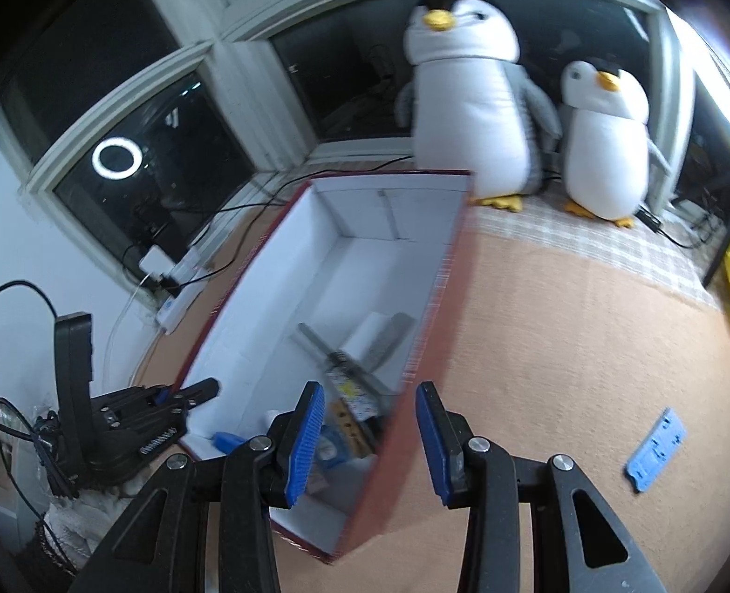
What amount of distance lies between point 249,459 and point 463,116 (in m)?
0.35

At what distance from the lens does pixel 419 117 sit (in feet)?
1.04

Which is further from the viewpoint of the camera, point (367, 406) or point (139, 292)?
point (139, 292)

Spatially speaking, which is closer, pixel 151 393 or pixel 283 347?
pixel 151 393

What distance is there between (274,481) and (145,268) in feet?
1.57

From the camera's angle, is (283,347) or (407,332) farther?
(283,347)

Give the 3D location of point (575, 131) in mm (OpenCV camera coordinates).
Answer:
(239, -196, 223)

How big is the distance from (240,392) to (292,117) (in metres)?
0.54

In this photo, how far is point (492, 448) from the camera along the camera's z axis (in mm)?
68

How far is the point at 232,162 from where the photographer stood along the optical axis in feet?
1.76

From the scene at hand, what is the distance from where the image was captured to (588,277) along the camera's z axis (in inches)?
9.55

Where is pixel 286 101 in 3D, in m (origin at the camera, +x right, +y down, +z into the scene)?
(-0.163, -0.409, 0.483)

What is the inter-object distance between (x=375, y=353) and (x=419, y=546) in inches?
6.94

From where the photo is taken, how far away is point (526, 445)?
0.18 m

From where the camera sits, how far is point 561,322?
229 mm

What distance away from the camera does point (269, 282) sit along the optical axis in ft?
0.96

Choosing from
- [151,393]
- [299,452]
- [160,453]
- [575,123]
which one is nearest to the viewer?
[299,452]

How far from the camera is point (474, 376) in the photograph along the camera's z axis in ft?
0.76

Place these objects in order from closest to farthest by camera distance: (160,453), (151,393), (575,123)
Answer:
(160,453)
(151,393)
(575,123)

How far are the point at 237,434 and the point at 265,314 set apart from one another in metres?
0.14

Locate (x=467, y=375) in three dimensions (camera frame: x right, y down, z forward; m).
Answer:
(0.090, 0.069, 0.234)

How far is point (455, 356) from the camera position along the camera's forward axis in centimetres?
24.7

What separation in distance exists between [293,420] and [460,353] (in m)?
0.20
